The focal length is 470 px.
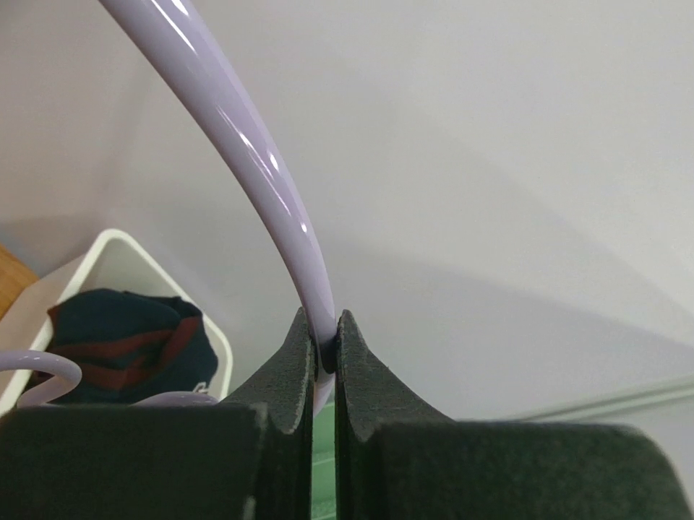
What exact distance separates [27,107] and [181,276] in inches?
10.61

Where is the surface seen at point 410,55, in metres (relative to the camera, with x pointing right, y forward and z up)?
(0.064, 0.474, 0.206)

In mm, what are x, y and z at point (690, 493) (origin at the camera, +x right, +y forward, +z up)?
(513, 711, -350)

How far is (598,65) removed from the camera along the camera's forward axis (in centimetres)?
48.5

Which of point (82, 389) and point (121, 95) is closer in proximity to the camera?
point (82, 389)

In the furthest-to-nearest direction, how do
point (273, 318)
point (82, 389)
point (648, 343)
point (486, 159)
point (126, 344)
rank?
point (648, 343)
point (273, 318)
point (486, 159)
point (126, 344)
point (82, 389)

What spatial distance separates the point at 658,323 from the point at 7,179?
0.923 m

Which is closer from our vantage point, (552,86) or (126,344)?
(126,344)

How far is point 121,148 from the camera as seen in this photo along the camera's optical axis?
524mm

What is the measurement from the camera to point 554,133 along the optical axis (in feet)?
1.738

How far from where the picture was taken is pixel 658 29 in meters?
0.466

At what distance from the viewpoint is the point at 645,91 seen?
0.503 meters

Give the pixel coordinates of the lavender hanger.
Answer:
[262,185]

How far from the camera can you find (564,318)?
2.355 feet

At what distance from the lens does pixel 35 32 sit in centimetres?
44.6

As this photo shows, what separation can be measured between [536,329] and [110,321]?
597mm

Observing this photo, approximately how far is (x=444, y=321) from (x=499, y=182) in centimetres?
24.1

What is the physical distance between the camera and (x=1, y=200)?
559 mm
